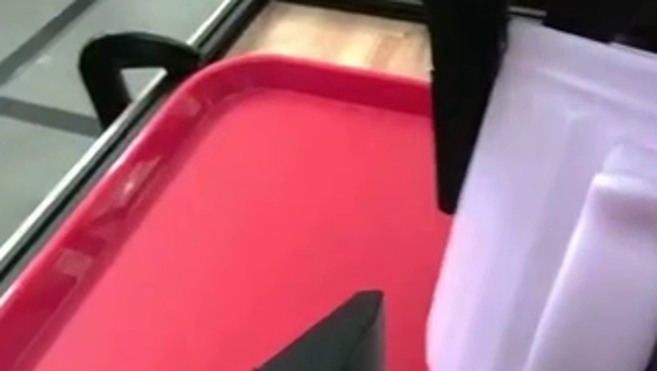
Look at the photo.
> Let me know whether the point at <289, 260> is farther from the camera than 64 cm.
No
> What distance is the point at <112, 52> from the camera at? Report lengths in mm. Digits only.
564
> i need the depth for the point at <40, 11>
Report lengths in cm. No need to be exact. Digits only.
243
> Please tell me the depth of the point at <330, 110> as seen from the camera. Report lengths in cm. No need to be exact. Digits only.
54
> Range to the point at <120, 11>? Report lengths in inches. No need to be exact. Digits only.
94
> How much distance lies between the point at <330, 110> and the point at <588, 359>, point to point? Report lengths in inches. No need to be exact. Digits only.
18
